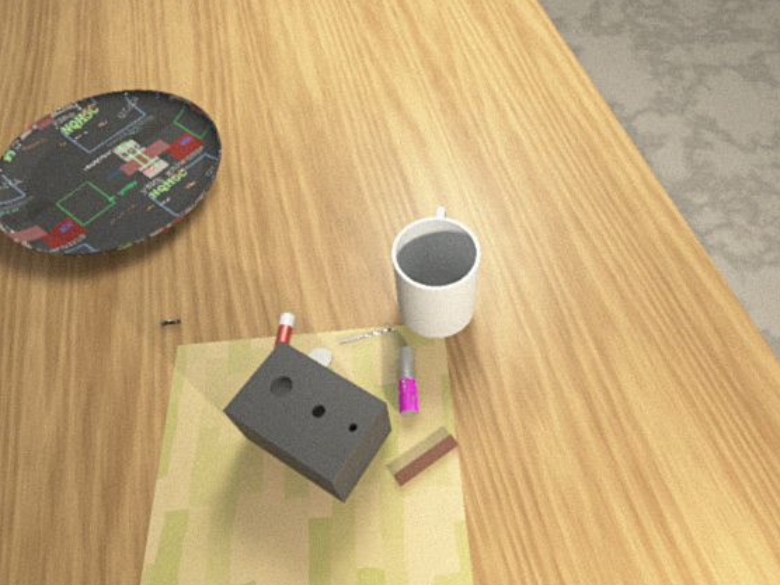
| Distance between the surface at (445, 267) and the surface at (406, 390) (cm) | 14.7 centimeters |
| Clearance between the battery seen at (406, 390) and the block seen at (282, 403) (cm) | 1.4 centimeters |
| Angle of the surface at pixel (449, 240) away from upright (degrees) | 0 deg |
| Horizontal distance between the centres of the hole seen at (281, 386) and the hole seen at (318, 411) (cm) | 4.0 centimeters |
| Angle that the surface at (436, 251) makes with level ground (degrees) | 90 deg |
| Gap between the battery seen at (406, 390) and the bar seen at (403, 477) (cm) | 3.3 centimeters |
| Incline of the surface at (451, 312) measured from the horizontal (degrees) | 90 deg |
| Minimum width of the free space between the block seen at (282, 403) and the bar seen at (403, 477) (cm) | 2.5 centimeters |
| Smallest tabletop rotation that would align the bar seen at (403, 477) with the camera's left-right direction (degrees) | 33 deg |
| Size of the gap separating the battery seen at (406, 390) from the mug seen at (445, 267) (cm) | 2.2 centimeters |
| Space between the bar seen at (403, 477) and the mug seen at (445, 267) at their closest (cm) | 10.2 centimeters |
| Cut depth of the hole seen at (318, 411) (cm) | 0.9 centimeters |
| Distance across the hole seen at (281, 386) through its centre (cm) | 1.9 centimeters |
